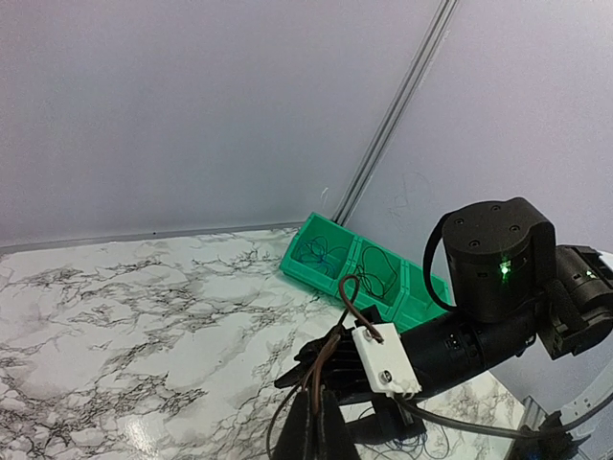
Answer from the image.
What is the distance between the camera and the spot at (x=114, y=374)?
[a] 32.8 cm
[b] 68.3 cm
[c] 142.3 cm
a

What is the distance between the camera and the spot at (x=293, y=90)?
[a] 105.1 cm
[b] 59.2 cm
[c] 186.5 cm
[d] 33.4 cm
b

What is the distance between the camera and the spot at (x=403, y=130)?
[a] 81.0 cm
[b] 169.5 cm
a

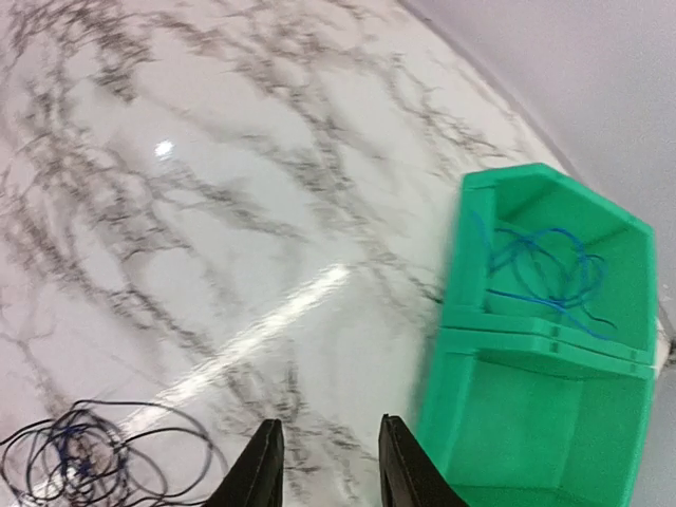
What is the distance between the camera and the spot at (x=139, y=477)?
[a] 19.4 cm
[b] 13.6 cm
[c] 39.3 cm
[d] 27.6 cm
a

What is the distance between the camera and the spot at (x=204, y=223)?
[a] 38.5 cm
[b] 58.7 cm
[c] 89.5 cm
[d] 25.3 cm
d

What is the distance between the camera and the spot at (x=104, y=15)?
[a] 30.1 cm
[b] 80.3 cm
[c] 49.1 cm
a

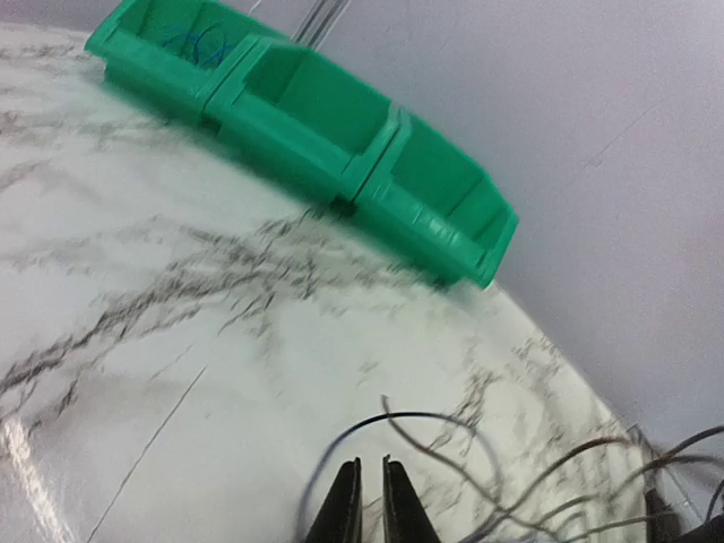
What is the distance between the camera and the spot at (x=88, y=147)?
[a] 16.9 cm
[b] 27.3 cm
[c] 71.3 cm
[d] 44.1 cm
a

What is the distance between the camera and the spot at (x=350, y=177)?
[a] 24.7 cm
[b] 12.0 cm
[c] 50.7 cm
[d] 5.8 cm
a

What is the distance between the camera and the spot at (x=234, y=190)?
[a] 22.6 cm
[b] 11.4 cm
a

